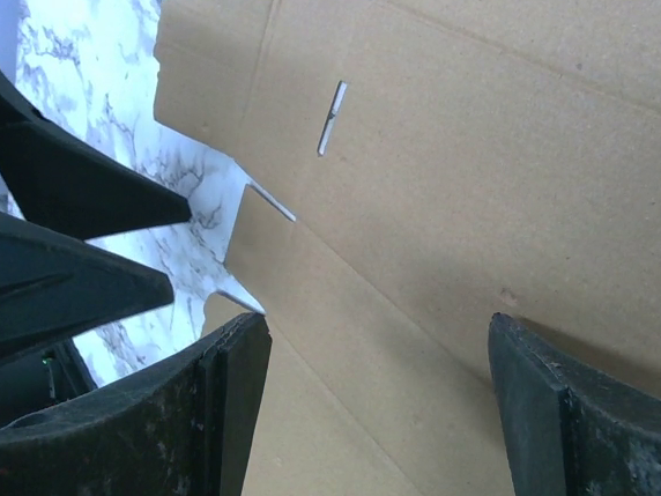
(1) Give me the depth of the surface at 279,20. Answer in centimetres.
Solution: 22.5 centimetres
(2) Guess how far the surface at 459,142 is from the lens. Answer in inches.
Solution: 6.2 inches
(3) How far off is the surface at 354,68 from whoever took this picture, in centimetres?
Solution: 19.1 centimetres
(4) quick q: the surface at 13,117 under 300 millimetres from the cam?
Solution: Yes
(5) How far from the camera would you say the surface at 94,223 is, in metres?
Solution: 0.272 metres
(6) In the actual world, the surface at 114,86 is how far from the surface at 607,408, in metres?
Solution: 0.375 metres
